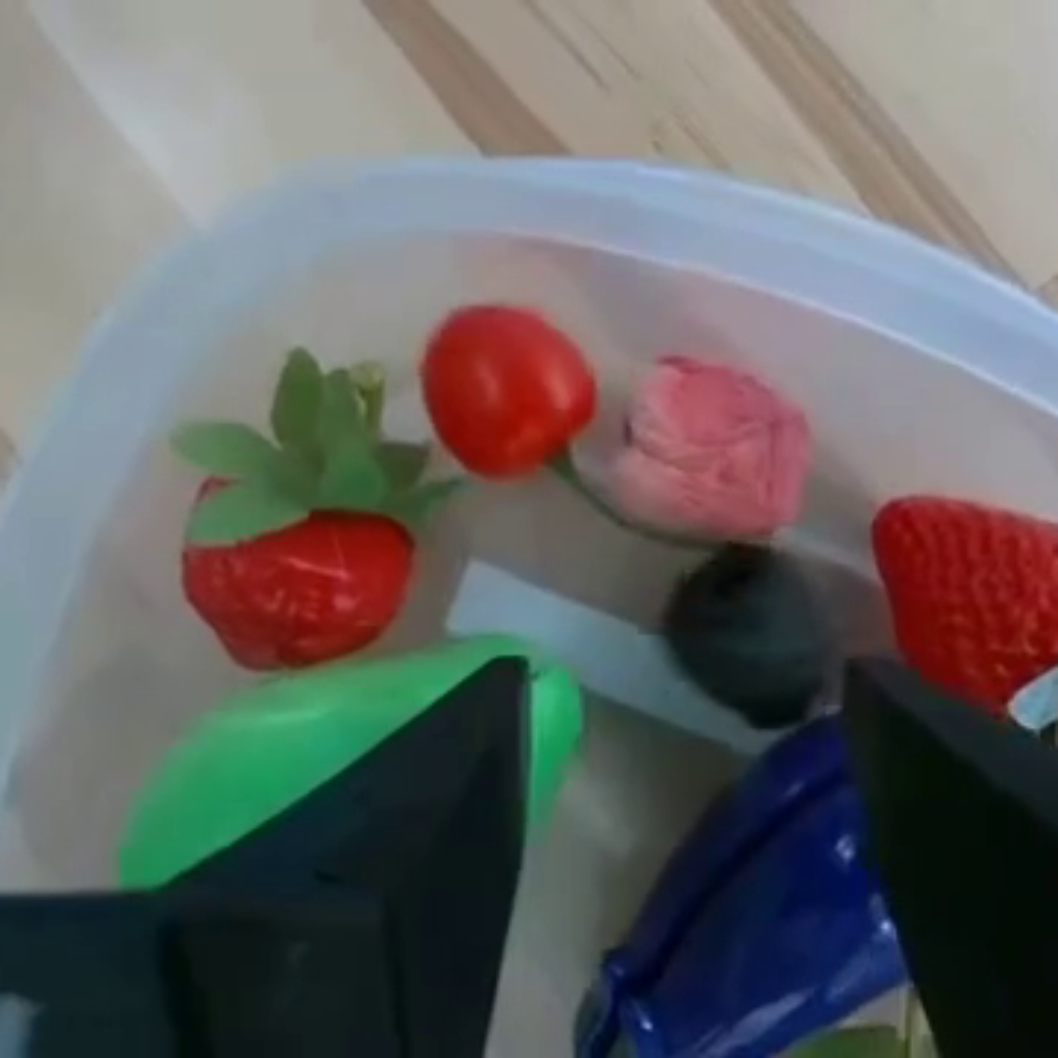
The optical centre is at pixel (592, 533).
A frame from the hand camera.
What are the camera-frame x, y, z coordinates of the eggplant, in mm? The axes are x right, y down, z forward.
[18, 46, 127]
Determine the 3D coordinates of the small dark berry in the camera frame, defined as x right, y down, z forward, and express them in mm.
[21, 15, 141]
